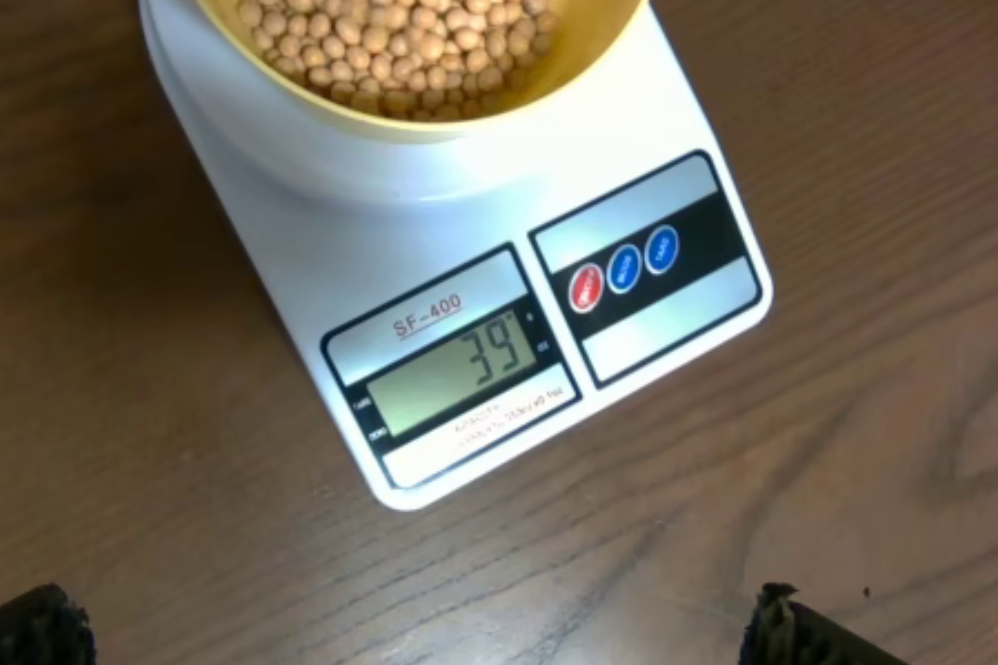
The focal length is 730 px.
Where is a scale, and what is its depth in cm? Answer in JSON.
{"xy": [505, 270], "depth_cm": 22.6}
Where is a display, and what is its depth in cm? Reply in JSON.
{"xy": [481, 359], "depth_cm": 22.7}
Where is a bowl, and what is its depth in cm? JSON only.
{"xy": [601, 21], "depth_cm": 17.9}
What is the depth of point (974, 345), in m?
0.271
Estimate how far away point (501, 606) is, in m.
0.244
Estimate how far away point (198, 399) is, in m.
0.233
